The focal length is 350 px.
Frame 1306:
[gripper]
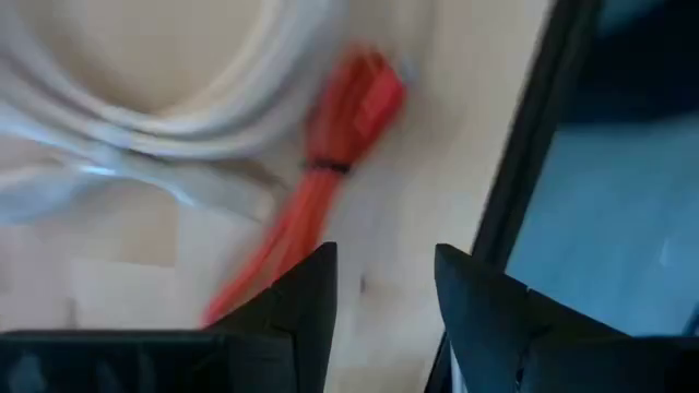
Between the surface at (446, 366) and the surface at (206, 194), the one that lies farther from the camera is the surface at (446, 366).
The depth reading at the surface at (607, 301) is 22cm.
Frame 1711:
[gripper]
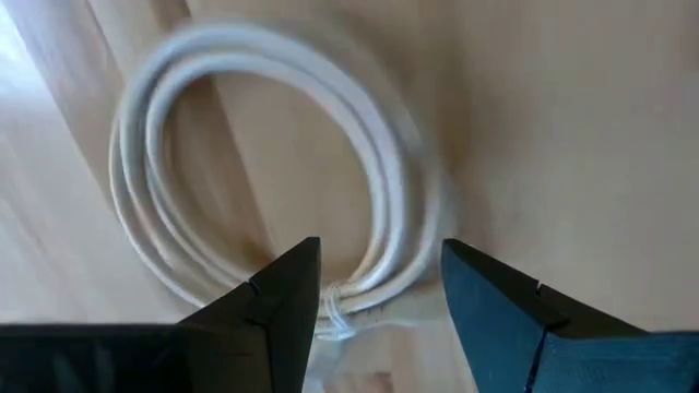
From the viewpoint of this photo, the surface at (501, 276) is 8cm away.
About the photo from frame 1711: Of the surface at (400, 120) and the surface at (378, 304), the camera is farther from the surface at (378, 304).
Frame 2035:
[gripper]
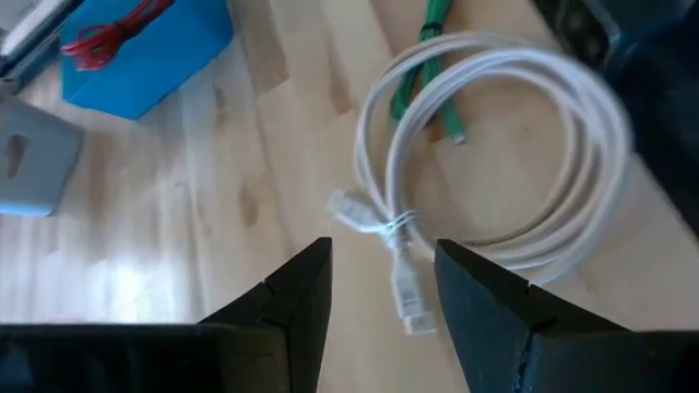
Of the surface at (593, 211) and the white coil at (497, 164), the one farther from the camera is the white coil at (497, 164).
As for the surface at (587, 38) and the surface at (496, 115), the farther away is the surface at (496, 115).
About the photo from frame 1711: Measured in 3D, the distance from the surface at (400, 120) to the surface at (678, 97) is 9cm.
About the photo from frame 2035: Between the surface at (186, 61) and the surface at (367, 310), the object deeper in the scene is the surface at (186, 61).
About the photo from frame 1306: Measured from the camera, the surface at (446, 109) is 16cm away.
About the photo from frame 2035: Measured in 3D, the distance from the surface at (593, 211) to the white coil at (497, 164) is 6cm.
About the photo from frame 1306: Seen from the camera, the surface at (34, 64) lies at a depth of 13cm.
